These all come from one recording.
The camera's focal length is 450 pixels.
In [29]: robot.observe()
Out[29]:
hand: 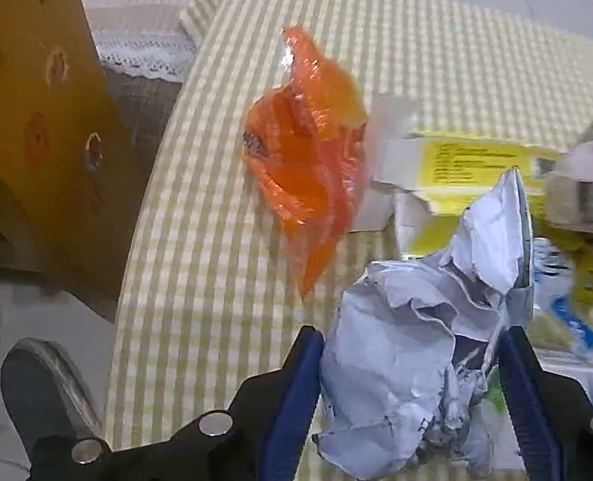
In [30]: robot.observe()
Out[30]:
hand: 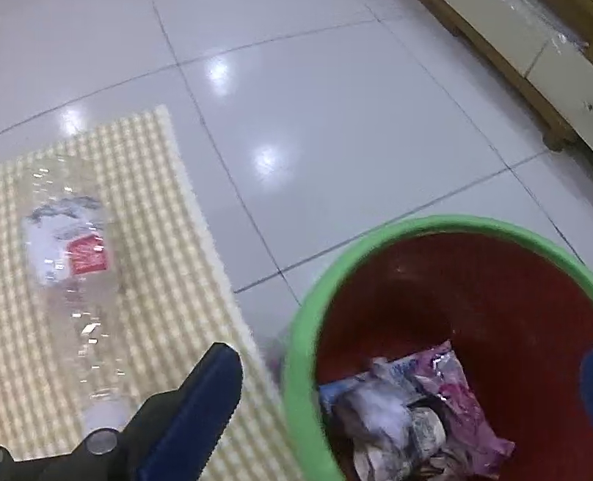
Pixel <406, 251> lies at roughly 31.4 cm from the camera.
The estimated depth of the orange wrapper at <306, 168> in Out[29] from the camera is 18.1 cm.
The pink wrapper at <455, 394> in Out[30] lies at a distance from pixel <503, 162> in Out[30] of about 73.0 cm.
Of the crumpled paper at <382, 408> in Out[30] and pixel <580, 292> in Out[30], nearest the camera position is pixel <580, 292> in Out[30].
